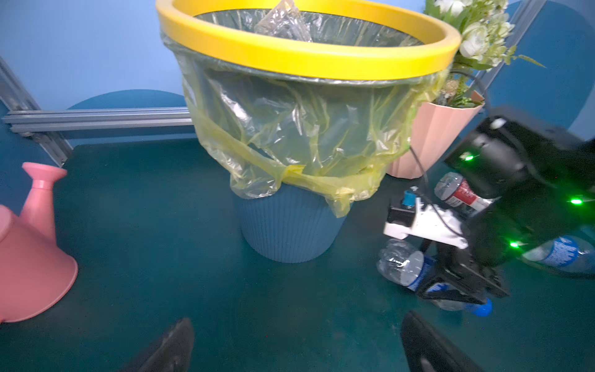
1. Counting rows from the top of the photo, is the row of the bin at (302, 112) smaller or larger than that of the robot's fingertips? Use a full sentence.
The row number is smaller for the bin at (302, 112).
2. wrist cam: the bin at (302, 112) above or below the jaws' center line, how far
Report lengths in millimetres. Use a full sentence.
Measured in the wrist cam image, the bin's vertical distance from the end effector's aim line is 75 mm up.
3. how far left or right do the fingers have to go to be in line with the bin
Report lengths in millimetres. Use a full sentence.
Taken left-right from the claw, the bin is located 8 mm right.
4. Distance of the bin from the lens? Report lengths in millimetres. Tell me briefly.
From the lens, the bin is about 149 mm away.
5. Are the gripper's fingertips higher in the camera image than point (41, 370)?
Yes.
